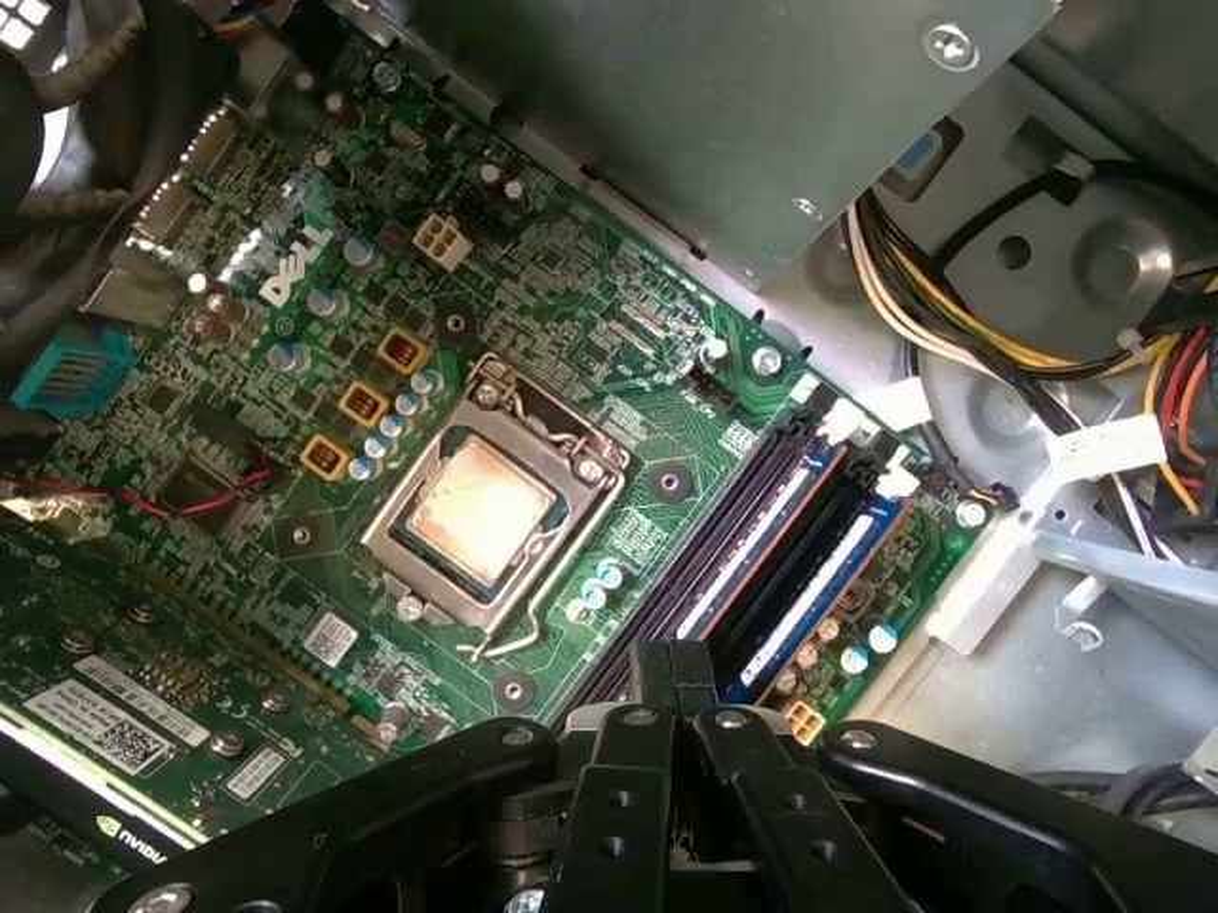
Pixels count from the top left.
Judging by the image, how wide do you think the processor socket seen at <484, 522> is?

approximately 5.0 cm

If I'm looking through this camera, how far away is the processor socket seen at <484, 522>?

approximately 20.8 cm

Could you work out the distance between the processor socket seen at <484, 522> and the motherboard seen at <432, 446>?

approximately 2.5 cm

